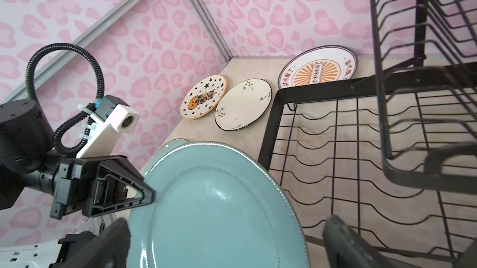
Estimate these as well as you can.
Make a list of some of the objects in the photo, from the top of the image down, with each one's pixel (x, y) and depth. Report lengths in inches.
1. plate with orange rim: [327, 63], 21.7 in
2. plate with orange rim: [203, 96], 31.2 in
3. white floral plate: [245, 102], 24.9 in

